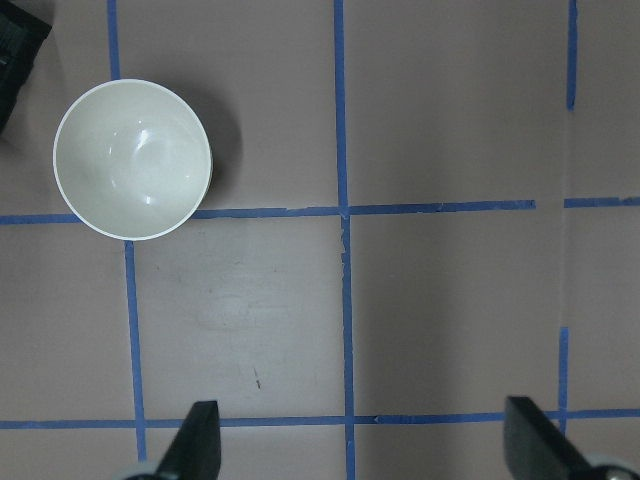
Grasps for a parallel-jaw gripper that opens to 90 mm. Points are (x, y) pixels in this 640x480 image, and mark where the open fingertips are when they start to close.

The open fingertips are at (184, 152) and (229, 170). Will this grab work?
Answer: Yes

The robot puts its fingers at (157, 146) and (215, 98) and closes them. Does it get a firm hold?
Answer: Yes

